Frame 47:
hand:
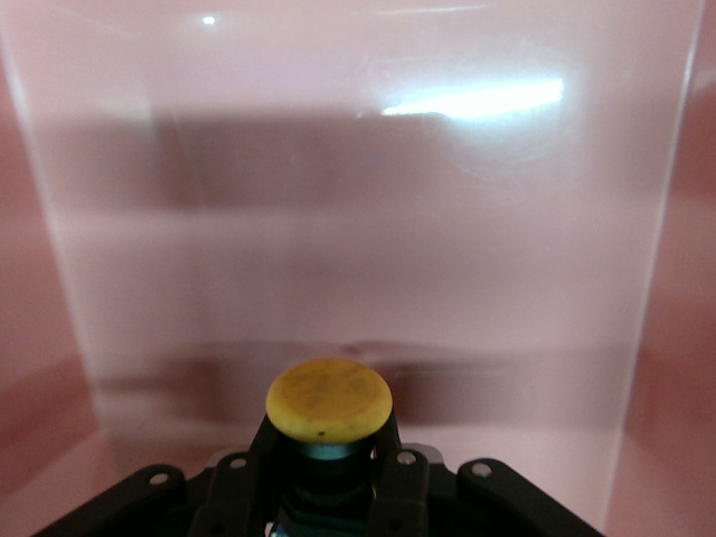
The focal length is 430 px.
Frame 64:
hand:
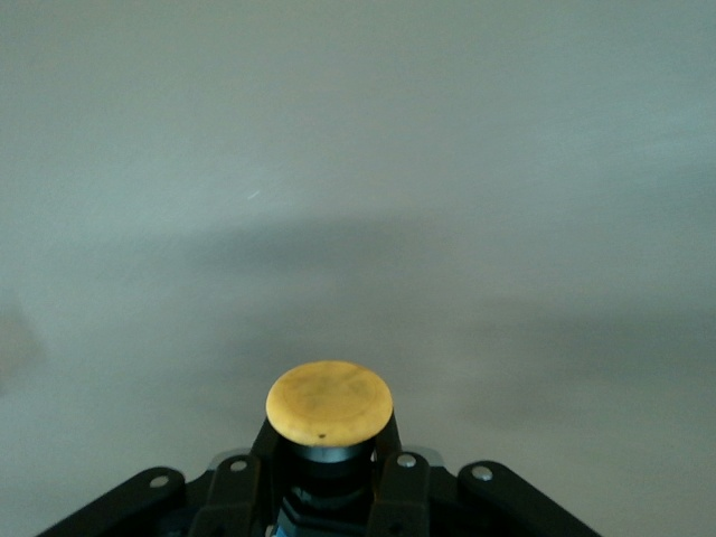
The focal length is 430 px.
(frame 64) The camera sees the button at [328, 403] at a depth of 13.3cm.
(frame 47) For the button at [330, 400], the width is 4.0cm.
